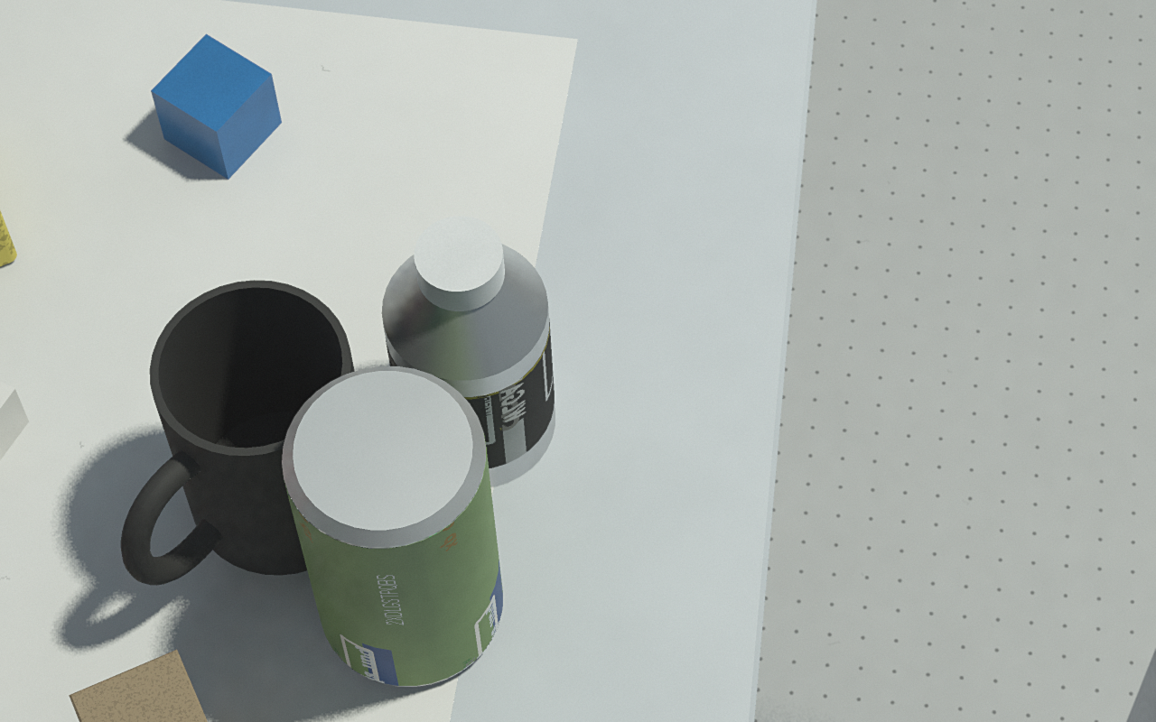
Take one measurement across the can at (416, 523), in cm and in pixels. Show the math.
Real span ≈ 6.4 cm
Edges: (299, 540), (493, 512)
Span in the image = sqrt((493 - 299)^2 + (540 - 512)^2) = 196 px
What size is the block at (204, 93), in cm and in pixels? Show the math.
Real span ≈ 4.6 cm
Edges: (175, 66), (259, 145)
Span in the image = sqrt((259 - 175)^2 + (145 - 66)^2) = 115 px
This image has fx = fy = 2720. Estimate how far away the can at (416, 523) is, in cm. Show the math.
Distance = focal length * real span / span in the image = 2720 * 6.4 / 196 = 88.8 cm
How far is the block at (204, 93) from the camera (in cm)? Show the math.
Distance = focal length * real span / span in the image = 2720 * 4.6 / 115 = 108.8 cm
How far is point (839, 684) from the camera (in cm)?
194.9
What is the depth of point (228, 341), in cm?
96.6
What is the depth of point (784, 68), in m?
1.095
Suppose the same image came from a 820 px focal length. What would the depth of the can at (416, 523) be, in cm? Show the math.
Distance = focal length * real span / span in the image = 820 * 6.4 / 196 = 26.8 cm
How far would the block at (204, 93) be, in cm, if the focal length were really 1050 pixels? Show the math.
Distance = focal length * real span / span in the image = 1050 * 4.6 / 115 = 42.0 cm
